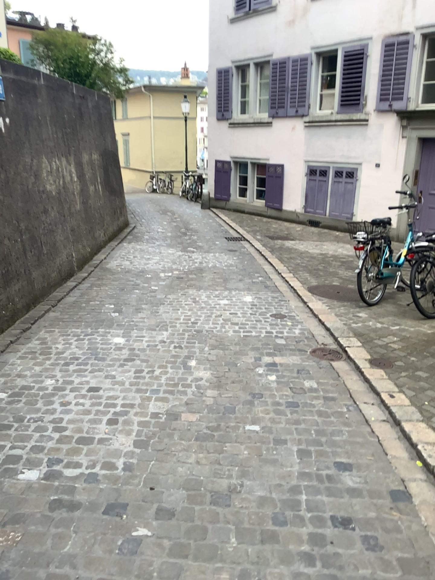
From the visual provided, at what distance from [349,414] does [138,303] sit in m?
2.59

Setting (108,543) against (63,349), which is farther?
(63,349)

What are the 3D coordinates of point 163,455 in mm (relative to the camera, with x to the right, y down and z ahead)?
(-283, 908, 2516)

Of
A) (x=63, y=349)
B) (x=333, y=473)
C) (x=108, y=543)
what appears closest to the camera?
(x=108, y=543)

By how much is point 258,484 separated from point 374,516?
1.77ft

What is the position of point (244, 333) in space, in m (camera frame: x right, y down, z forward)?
(0.26, 0.45, 4.36)

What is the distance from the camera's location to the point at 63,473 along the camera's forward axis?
2322 mm

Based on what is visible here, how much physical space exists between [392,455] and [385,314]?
2.44 meters

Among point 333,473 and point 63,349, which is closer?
point 333,473

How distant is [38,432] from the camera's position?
2660 mm

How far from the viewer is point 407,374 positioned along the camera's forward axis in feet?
11.6

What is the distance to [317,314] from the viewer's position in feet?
16.1

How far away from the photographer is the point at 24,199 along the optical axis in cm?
475

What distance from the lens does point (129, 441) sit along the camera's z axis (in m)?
2.62

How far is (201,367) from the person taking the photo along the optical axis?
3.62 meters

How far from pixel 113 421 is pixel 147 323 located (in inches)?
65.4

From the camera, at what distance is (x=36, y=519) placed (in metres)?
2.03

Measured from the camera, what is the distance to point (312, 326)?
4.60 m

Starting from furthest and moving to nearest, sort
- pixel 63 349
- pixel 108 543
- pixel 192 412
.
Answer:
pixel 63 349, pixel 192 412, pixel 108 543

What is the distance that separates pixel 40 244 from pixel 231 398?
2.83 m

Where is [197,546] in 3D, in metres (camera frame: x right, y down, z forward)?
(-0.08, 1.06, 1.92)

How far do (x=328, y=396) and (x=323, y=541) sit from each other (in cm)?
134
